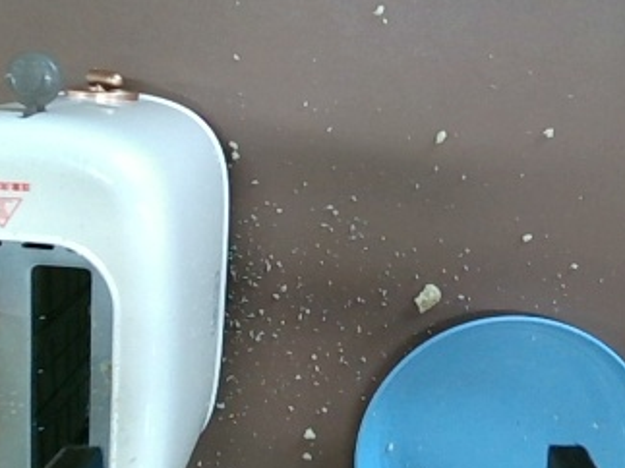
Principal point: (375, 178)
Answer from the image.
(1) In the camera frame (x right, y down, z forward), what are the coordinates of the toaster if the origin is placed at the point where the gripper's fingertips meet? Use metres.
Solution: (-0.110, -0.056, 0.143)
